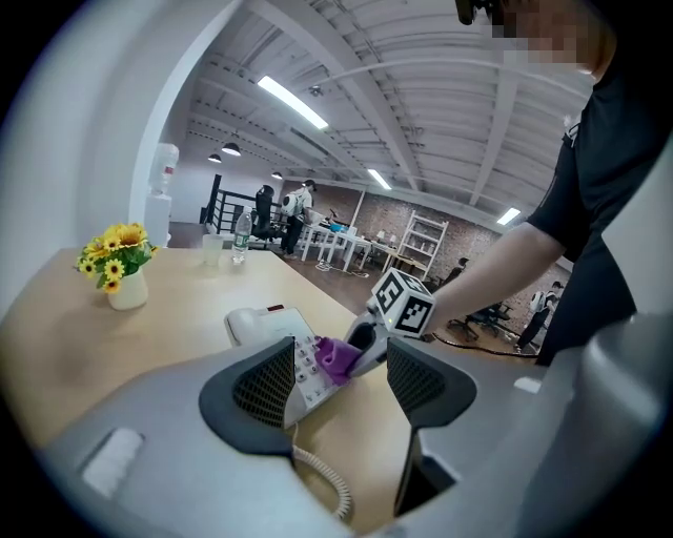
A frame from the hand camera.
Under 10 centimetres from the camera, the phone?
No
What's the range from the camera to pixel [430, 254] in centimetres?
About 414 centimetres
What is the true 3D distance from pixel [285, 140] to pixel [379, 324] in centimetres?
About 504 centimetres
